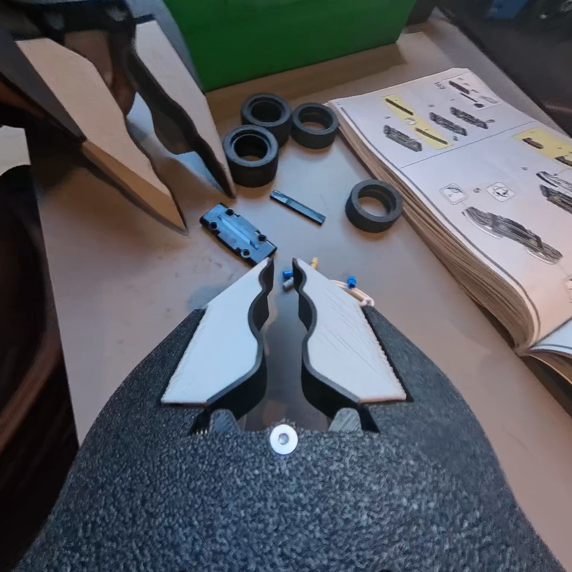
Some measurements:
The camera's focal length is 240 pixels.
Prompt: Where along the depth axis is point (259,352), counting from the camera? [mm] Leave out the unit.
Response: 77

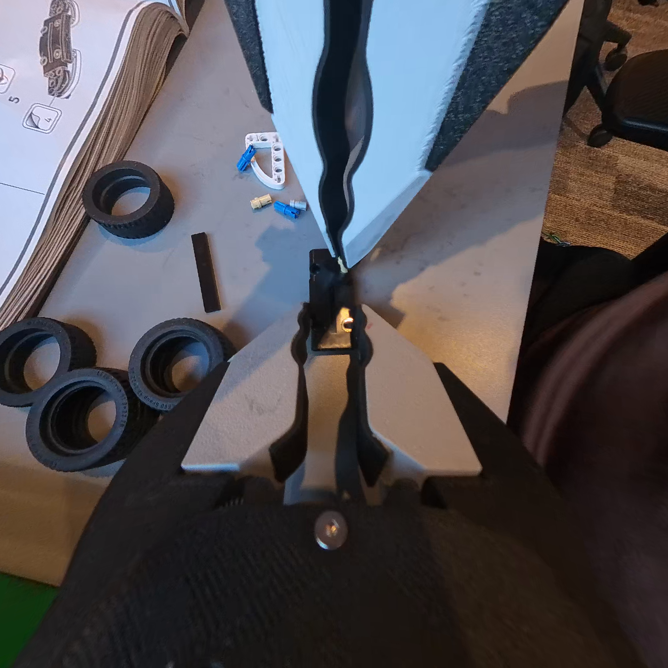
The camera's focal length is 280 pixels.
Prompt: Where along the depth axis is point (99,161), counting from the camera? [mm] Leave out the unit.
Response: 163

